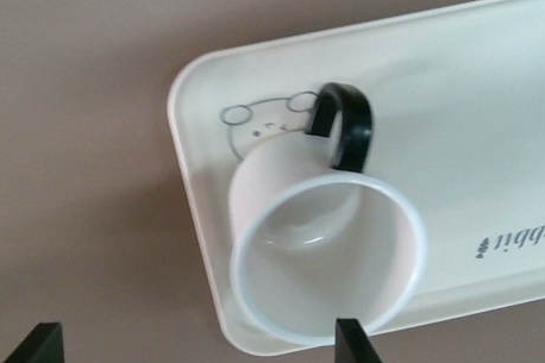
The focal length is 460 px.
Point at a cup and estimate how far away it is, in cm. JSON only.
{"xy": [329, 241], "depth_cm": 31.2}
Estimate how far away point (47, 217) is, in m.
0.294
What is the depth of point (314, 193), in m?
0.300
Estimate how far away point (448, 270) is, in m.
0.331
